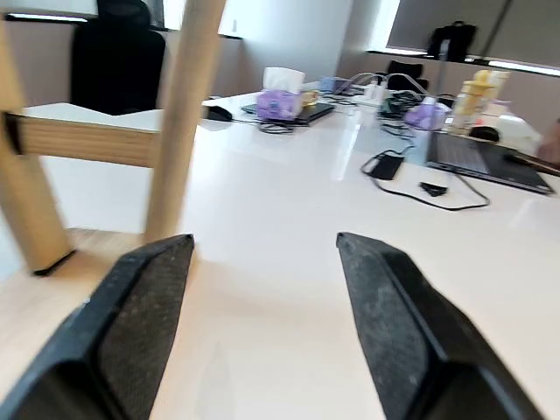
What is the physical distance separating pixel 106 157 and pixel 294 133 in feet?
1.692

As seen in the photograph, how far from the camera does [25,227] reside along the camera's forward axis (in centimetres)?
19.8

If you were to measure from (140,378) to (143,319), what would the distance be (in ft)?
0.046

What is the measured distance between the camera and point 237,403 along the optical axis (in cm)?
16.0

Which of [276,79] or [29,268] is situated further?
[276,79]

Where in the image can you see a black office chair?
[118, 52]

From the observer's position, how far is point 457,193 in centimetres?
43.1

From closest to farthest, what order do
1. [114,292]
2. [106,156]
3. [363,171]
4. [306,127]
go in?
1. [114,292]
2. [106,156]
3. [363,171]
4. [306,127]

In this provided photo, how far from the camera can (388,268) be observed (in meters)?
0.068

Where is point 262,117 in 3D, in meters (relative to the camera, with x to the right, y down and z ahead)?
(-0.036, -0.295, 0.729)

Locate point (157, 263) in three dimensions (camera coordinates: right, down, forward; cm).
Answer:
(-3.3, 1.1, 7.4)

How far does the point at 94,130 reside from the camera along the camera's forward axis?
0.568ft

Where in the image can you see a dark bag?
(452,39)

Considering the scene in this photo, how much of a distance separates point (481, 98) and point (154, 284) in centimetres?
96.0

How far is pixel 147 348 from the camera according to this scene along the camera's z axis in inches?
2.66

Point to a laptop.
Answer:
[486,162]

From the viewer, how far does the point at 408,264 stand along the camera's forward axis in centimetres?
6.9

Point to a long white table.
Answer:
[289, 201]

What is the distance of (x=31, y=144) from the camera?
0.576 feet

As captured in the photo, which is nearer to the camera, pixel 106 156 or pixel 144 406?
pixel 144 406

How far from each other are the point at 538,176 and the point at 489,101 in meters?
0.353

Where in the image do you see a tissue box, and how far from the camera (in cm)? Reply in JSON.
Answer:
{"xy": [282, 82], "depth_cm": 71.7}
